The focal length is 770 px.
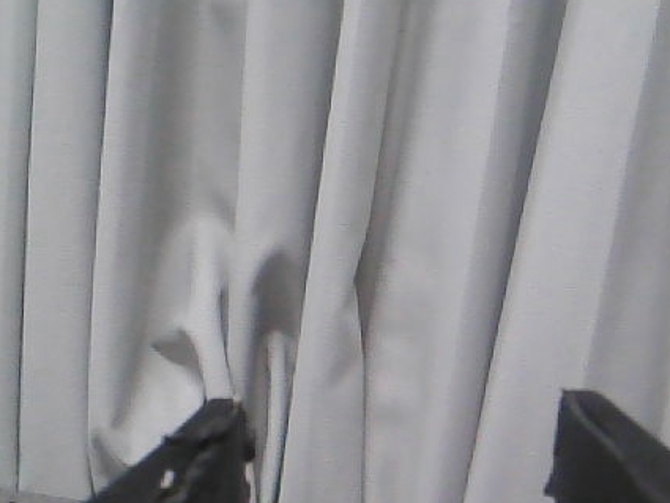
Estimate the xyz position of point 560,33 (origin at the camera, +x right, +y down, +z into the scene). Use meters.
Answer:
(0.190, -0.184, 0.647)

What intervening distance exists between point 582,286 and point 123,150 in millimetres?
390

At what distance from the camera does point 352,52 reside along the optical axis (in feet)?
2.055

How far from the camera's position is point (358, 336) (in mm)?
678

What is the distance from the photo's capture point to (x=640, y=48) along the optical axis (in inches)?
23.74

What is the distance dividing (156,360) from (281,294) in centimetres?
13.1

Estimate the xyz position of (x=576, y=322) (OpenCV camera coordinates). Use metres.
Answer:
(0.200, 0.059, 0.630)

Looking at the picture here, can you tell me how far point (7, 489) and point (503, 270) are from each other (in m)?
0.477

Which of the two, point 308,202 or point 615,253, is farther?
point 308,202

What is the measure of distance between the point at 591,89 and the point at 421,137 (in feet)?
0.485

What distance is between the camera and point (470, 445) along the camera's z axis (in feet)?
2.199

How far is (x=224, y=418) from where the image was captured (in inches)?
4.06

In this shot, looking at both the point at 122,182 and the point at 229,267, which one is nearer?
the point at 122,182

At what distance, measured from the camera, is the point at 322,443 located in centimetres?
67.5

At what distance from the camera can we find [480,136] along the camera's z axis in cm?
63.5

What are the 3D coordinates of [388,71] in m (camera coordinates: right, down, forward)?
(0.045, -0.150, 0.650)

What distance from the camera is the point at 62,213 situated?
671 mm

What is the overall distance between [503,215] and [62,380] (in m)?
0.402

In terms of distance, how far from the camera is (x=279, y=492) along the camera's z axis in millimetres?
693

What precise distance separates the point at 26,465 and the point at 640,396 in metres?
0.537

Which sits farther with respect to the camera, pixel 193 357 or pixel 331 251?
pixel 193 357
